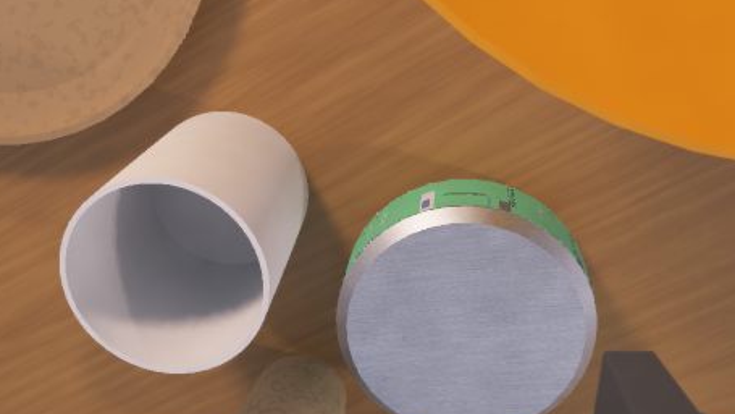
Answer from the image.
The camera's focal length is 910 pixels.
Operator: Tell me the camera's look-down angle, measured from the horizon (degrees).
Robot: 69
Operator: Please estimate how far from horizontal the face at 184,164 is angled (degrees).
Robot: 89
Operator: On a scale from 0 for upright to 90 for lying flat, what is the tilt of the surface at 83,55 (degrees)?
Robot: 90
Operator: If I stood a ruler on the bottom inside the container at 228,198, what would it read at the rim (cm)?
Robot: 7
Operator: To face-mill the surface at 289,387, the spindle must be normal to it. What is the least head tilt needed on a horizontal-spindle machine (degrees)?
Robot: 3
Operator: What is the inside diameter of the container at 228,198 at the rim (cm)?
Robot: 6
